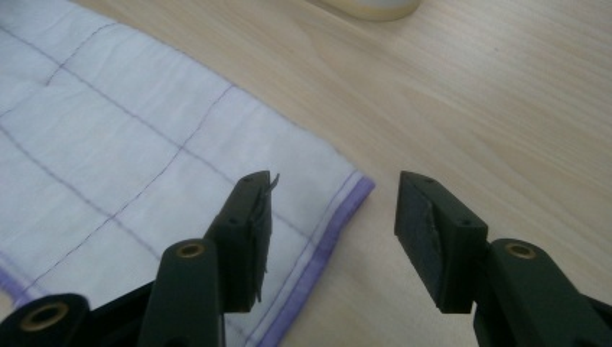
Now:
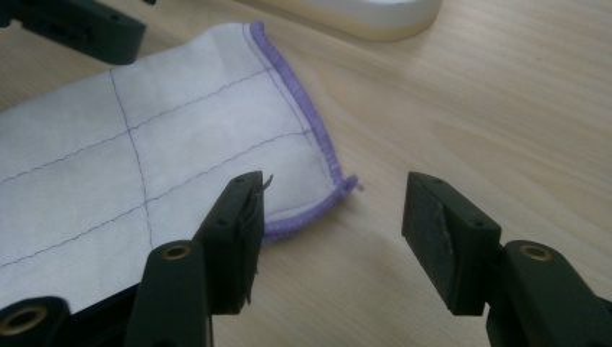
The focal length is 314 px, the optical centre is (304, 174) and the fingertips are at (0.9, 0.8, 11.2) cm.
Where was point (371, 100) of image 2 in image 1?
[355, 65]
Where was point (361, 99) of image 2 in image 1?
[347, 63]
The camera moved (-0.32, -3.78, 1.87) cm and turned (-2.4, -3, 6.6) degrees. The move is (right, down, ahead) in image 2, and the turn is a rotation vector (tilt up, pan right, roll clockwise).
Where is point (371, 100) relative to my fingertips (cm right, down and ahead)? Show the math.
In image 1: (355, 65)
Lens distortion: small
With the camera's turn undone = (355, 65) rotated by (2.4, 3, -6.6) degrees = (359, 43)
Shift in y = 43 - 100 = -57 px
Pixels from centre = 43 - 174 = -131 px
Depth = (focal length * move down - pixels from centre * move ahead) / shift = (314 * (-3.78) - (-131) * 1.87) / (-57) = (-1186.92 - (-244.97)) / (-57) = -941.95 / (-57) = 16.5 cm
Right of the camera = (x - centre x) * depth / focal length = (371 - 304) * 16.5 / 314 = 3.5 cm
Down from the camera = (y - centre y) * depth / focal length = (100 - 174) * 16.5 / 314 = -3.9 cm
Offset = (right, down, depth) - fingertips = (3.5, -3.9, 16.5) - (0.9, 0.8, 11.2) = (2.6, -4.7, 5.3) cm
Between the fingers? no
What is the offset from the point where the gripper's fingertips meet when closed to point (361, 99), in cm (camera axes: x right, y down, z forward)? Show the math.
In image 1: (347, 63)
Lens distortion: small
With the camera's turn undone = (347, 63) rotated by (2.4, 3, -6.6) degrees = (351, 42)
Shift in y = 42 - 99 = -57 px
Pixels from centre = 42 - 174 = -132 px
Depth = (focal length * move down - pixels from centre * move ahead) / shift = (314 * (-3.78) - (-132) * 1.87) / (-57) = (-1186.92 - (-246.84)) / (-57) = -940.08 / (-57) = 16.5 cm
Right of the camera = (x - centre x) * depth / focal length = (361 - 304) * 16.5 / 314 = 3.0 cm
Down from the camera = (y - centre y) * depth / focal length = (99 - 174) * 16.5 / 314 = -3.9 cm
Offset = (right, down, depth) - fingertips = (3.0, -3.9, 16.5) - (0.9, 0.8, 11.2) = (2.1, -4.7, 5.3) cm
Between the fingers? no
